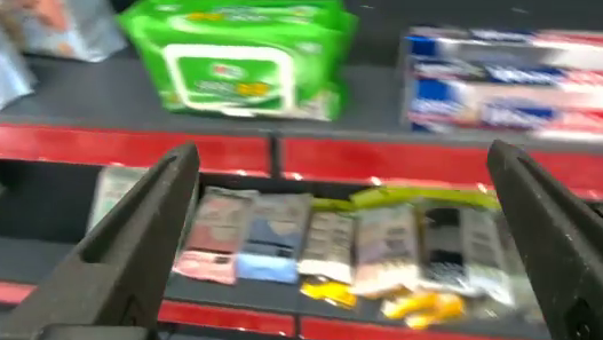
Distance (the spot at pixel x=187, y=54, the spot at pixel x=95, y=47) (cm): 24
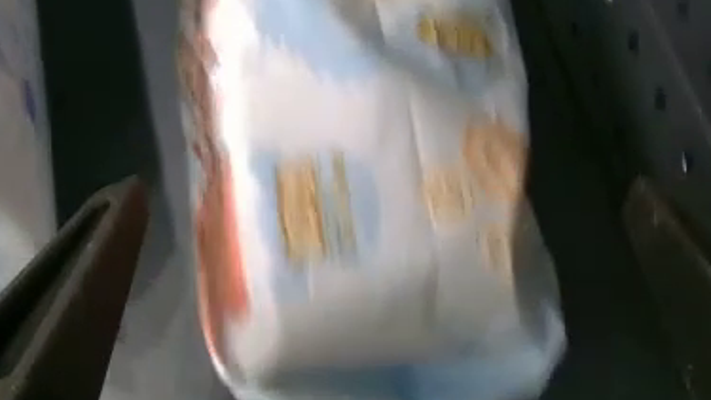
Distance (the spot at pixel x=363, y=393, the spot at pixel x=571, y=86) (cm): 21
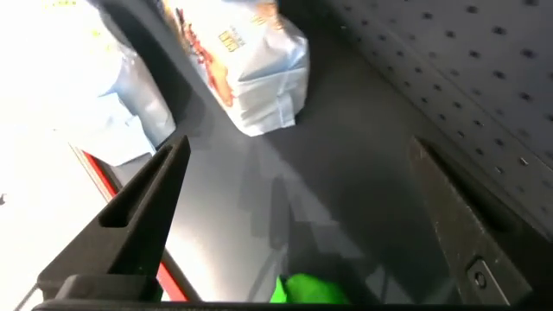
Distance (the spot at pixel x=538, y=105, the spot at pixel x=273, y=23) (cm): 22
